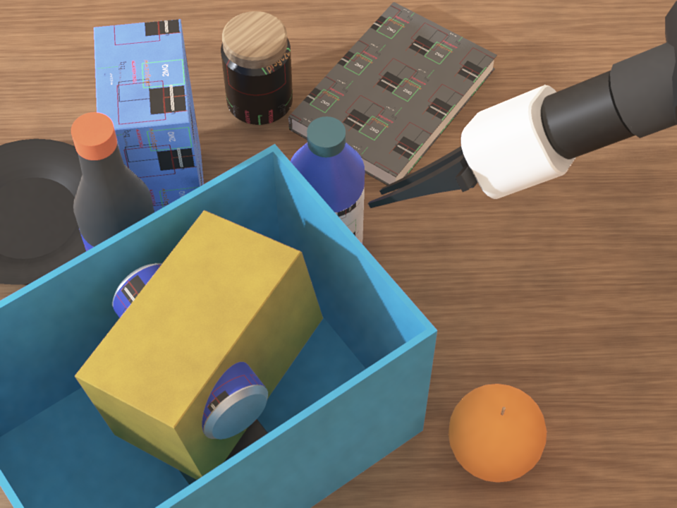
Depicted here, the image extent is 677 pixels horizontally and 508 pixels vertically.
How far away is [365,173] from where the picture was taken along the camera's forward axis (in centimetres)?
114.8

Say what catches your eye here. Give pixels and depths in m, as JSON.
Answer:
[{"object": "box", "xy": [199, 337], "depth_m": 0.863}, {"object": "book", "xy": [397, 90], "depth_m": 1.173}]

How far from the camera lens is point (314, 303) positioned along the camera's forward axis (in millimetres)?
942

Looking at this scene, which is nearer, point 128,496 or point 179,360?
point 179,360

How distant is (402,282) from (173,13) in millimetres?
383

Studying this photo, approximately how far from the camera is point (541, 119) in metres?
0.886

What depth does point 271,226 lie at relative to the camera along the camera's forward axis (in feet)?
3.386

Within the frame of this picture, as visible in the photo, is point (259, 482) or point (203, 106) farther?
point (203, 106)

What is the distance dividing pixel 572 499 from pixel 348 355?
0.217 metres

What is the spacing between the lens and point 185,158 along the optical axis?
3.262ft

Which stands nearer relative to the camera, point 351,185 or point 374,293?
point 374,293

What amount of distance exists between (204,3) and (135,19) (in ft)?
0.233

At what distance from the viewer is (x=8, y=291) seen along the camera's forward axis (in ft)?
3.548

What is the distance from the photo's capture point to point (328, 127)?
0.967m

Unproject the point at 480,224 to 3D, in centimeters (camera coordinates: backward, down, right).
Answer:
(-111.9, -2.7, 12.7)

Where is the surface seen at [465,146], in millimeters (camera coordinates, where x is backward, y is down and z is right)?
(-904, -78, 92)

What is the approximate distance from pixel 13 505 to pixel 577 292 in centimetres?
51.8

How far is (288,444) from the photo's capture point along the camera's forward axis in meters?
0.851
